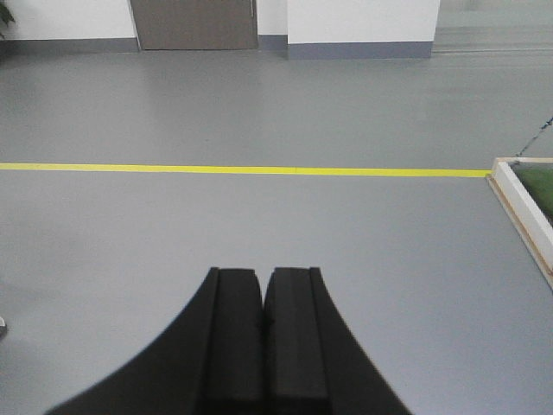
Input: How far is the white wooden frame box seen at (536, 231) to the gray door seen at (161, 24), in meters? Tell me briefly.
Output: Roughly 2.80 meters in a straight line.
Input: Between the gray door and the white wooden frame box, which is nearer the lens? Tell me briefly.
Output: Going with the white wooden frame box.
